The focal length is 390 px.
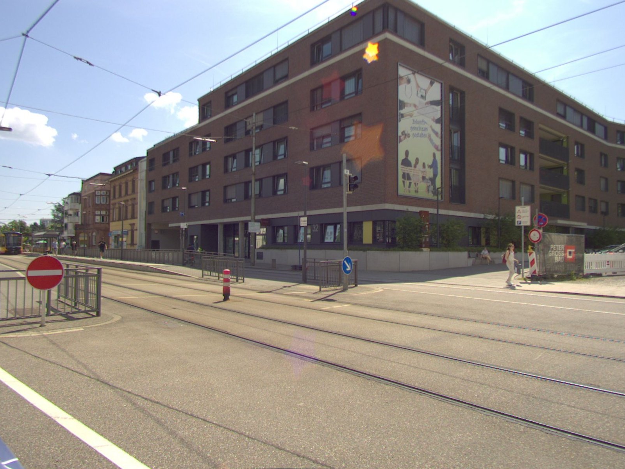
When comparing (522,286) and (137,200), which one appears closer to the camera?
(522,286)

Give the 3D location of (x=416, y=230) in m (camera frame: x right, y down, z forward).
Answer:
(6.13, -0.26, 23.51)

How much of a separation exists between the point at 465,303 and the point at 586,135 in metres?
47.4

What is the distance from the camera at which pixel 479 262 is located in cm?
2811

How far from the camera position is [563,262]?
62.2ft

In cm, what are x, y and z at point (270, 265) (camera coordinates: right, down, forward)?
(-335, 240, 3058)

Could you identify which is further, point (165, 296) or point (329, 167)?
point (329, 167)

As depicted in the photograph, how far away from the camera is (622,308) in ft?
33.0

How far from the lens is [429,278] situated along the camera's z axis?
19.5 m

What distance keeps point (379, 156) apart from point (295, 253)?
908cm

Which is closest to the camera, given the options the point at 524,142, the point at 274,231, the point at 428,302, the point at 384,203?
the point at 428,302

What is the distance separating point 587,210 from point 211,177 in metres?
42.3

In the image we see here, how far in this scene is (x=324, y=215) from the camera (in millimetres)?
28327

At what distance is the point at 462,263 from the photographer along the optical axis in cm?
2600

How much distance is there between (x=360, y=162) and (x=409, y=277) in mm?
8996

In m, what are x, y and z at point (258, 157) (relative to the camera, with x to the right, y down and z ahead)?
(-4.87, -6.68, 34.51)

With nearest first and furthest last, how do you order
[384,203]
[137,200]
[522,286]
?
[522,286] < [384,203] < [137,200]

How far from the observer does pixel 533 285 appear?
16310 mm

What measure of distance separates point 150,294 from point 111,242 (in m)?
59.2

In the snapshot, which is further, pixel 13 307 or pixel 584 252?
pixel 584 252

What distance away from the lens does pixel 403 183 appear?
84.5ft

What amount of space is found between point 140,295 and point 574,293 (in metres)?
14.4

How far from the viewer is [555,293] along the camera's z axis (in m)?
14.1
